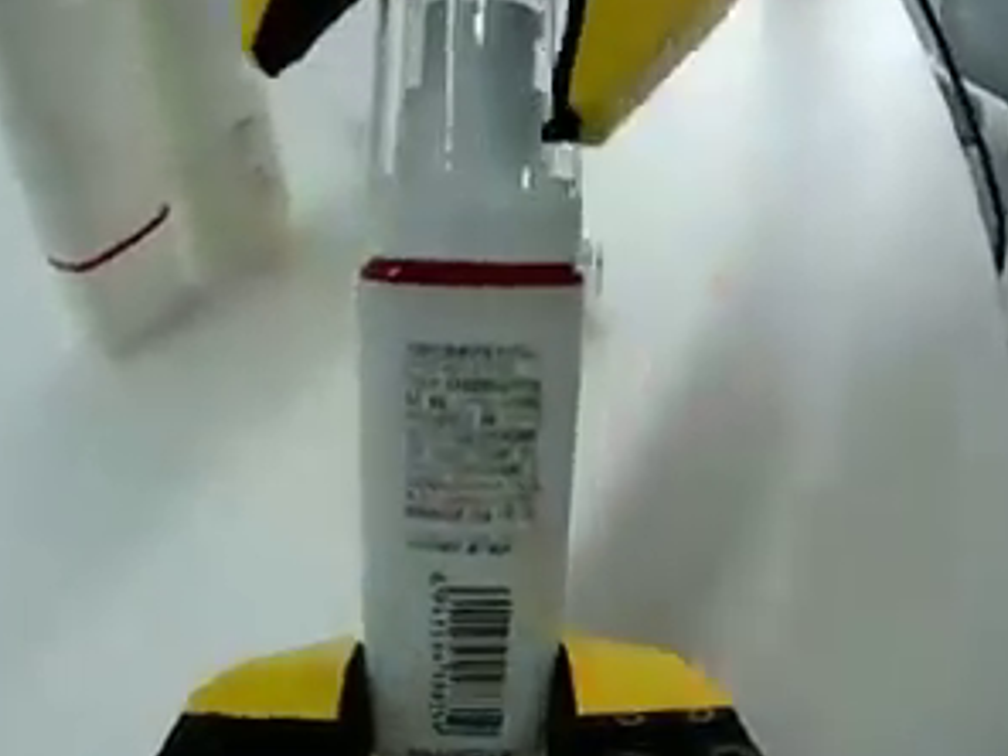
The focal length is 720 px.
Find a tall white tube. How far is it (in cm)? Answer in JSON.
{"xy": [468, 284], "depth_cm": 8.1}
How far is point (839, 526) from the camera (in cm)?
14.2
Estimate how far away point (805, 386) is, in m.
0.18
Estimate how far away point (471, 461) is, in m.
0.09
